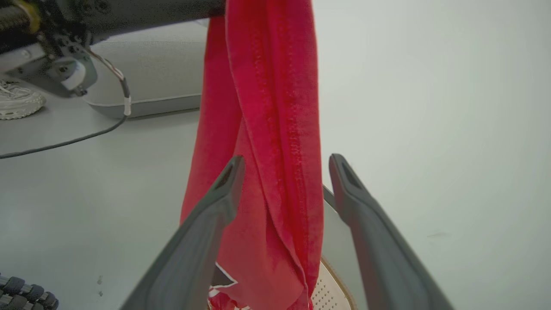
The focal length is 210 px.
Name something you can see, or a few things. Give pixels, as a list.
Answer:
- hanging garment (266, 128)
- white shoe (17, 101)

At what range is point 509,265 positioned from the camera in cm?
31.4
